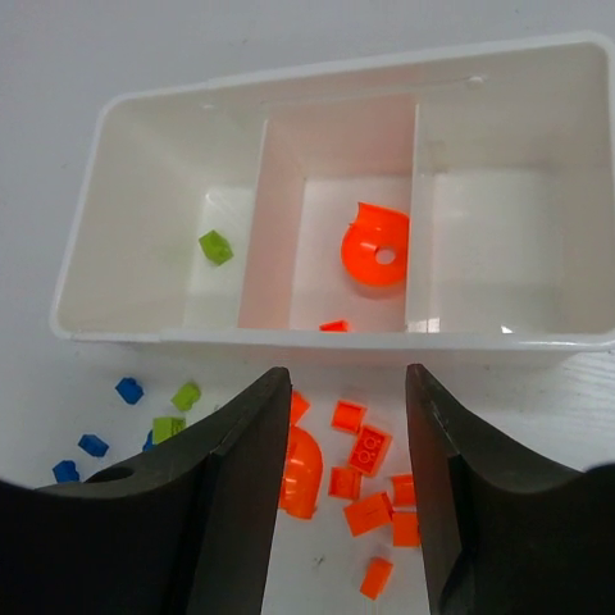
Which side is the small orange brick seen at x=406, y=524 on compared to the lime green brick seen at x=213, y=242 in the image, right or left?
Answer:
right
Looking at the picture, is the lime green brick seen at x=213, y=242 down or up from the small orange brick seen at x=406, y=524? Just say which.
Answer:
up
